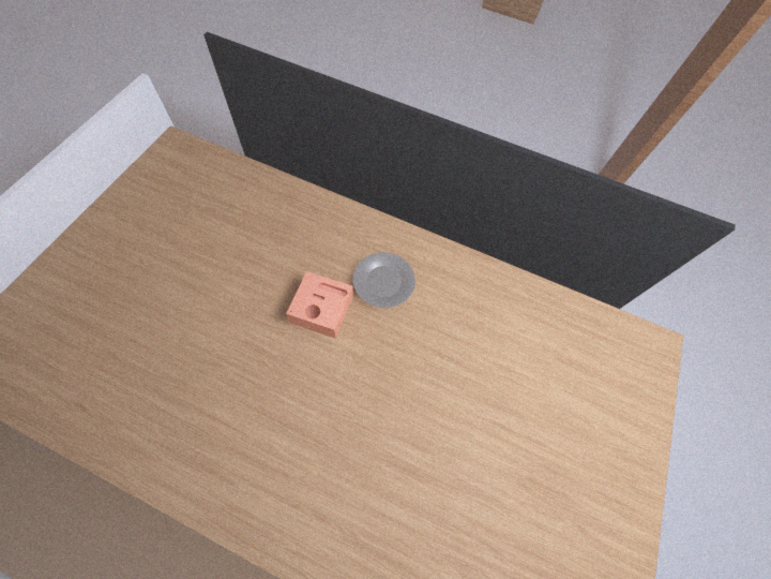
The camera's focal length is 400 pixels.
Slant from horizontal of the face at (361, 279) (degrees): 20
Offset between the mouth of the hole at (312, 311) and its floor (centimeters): 3.9
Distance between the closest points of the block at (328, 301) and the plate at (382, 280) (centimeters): 1.1
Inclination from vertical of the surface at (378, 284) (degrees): 90
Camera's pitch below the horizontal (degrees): 64
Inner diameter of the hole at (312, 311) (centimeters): 3.9
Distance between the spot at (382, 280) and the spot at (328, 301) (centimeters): 18.4
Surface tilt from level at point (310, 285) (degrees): 0
